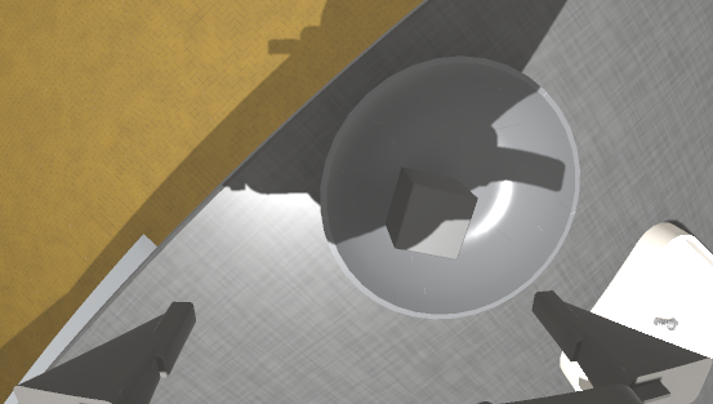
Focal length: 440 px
What's nearer the camera in this picture, the block at (x=429, y=213) or the tray at (x=669, y=296)? Answer in a sentence.
The closer one is the block.

how much deeper in the frame is the point at (x=206, y=71) than the bowl at (x=471, y=146)
Answer in centimetres. Tell me briefly.
by 76.1 cm

Could you figure out which of the point at (x=695, y=266) and the point at (x=497, y=285) is farther away? Answer in a sentence.
It would be the point at (x=695, y=266).

I'm trying to figure out if the point at (x=502, y=75) or the point at (x=255, y=87) is closer to the camera. Which? Tell me briefly.
The point at (x=502, y=75), it seems.

Depth reading at the point at (x=21, y=160) (centimetres)? Answer in a sentence.
It's roughly 100.3 cm from the lens.

